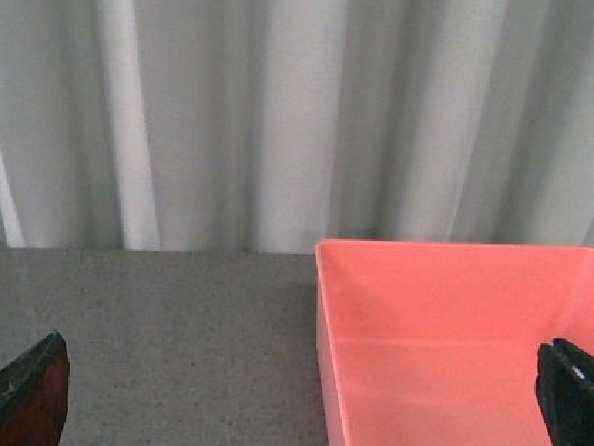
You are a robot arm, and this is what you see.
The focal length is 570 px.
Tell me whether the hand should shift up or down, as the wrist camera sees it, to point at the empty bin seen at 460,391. Down
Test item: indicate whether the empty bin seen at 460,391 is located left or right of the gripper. Right
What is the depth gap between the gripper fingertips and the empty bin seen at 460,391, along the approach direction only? 0.267 m
